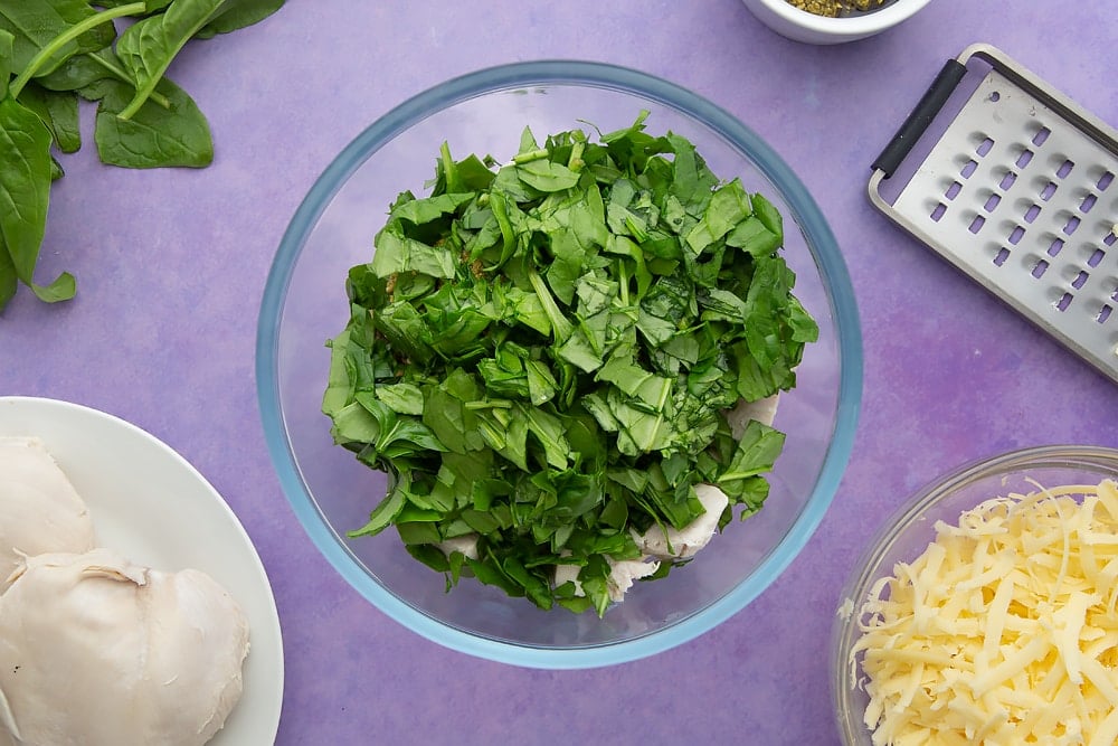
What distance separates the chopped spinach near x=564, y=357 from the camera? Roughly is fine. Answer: 53cm.
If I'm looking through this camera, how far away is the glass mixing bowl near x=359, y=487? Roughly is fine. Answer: 62cm.
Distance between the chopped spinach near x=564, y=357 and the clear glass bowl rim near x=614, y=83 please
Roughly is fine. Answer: 14cm.
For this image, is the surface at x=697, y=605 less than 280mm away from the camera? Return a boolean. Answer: False
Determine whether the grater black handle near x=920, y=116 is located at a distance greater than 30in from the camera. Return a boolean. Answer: False
